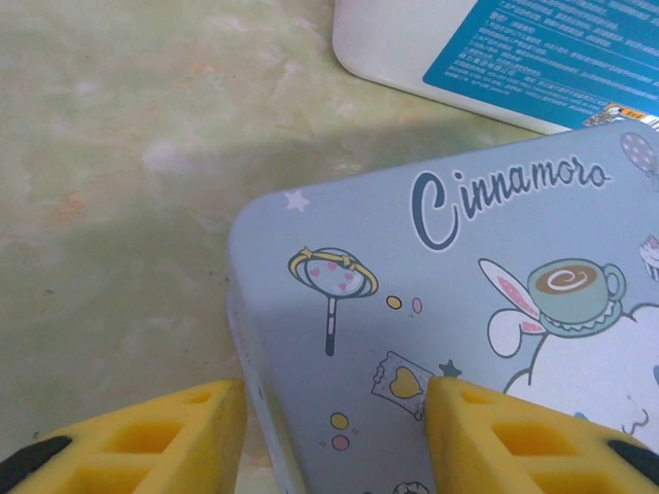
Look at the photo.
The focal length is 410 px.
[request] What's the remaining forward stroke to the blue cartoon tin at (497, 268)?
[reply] 27mm
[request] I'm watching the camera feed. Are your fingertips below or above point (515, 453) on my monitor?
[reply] Above
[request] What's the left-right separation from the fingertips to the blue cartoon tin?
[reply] Right: 45mm
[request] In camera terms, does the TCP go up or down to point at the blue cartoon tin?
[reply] Up
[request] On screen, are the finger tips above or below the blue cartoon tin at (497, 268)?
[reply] Below
